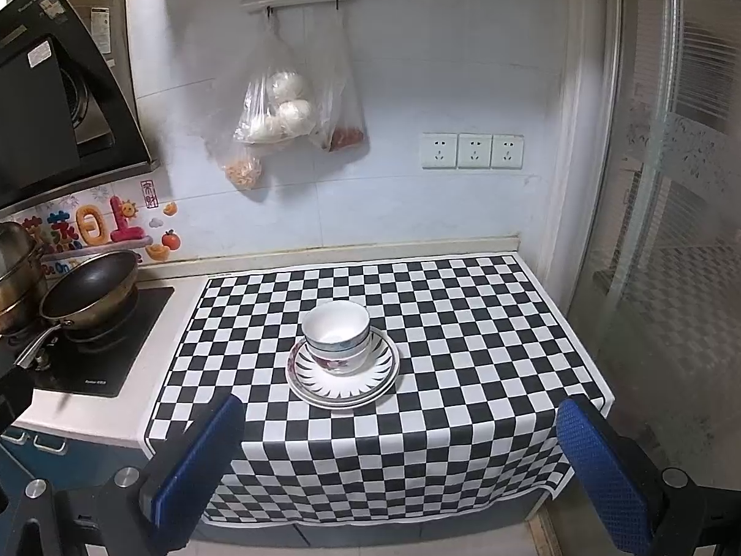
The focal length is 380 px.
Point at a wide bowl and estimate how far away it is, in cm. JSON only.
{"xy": [338, 326], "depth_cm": 66.8}
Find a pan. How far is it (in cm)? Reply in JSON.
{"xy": [87, 296], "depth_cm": 81.3}
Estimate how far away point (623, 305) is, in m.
0.803
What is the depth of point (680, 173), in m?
0.561
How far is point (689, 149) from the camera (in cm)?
52.1
